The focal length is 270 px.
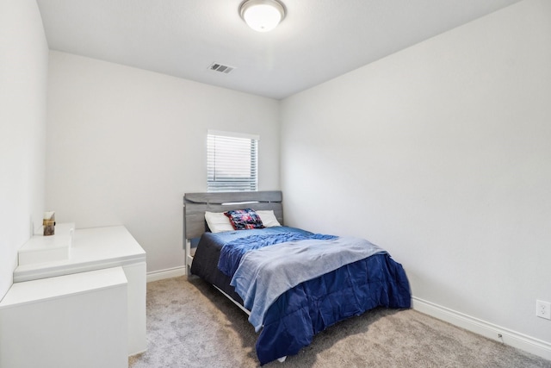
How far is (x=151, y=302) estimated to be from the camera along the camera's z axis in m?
2.68

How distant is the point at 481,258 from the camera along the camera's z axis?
86.3 inches

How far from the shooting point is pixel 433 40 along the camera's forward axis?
2469 mm

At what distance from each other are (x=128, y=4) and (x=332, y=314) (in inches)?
112

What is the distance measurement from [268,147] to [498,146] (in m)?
2.86

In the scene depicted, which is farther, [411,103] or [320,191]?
[320,191]

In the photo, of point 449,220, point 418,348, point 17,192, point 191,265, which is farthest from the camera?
point 191,265

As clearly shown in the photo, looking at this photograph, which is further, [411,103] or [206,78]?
[206,78]

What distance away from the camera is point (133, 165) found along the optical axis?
10.4ft

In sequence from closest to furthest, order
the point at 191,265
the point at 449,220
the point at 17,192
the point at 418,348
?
the point at 17,192 < the point at 418,348 < the point at 449,220 < the point at 191,265

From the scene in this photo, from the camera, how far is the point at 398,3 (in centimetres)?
200

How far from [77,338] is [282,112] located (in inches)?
145

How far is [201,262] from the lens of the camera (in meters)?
3.05

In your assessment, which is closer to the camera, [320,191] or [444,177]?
[444,177]

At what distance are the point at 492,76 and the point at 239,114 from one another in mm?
2902

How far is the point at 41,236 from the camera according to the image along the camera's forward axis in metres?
2.08

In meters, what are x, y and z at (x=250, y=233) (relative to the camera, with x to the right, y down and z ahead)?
(-0.30, 0.59, 3.23)

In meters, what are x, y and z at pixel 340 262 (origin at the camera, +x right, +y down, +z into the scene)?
(0.55, 0.66, 2.27)

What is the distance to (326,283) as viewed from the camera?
7.07 feet

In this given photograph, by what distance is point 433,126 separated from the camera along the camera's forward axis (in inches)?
97.8

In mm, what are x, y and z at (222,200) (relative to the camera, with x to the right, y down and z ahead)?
(-731, 226, 3721)

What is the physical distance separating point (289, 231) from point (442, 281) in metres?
1.68

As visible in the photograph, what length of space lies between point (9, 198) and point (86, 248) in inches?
30.4
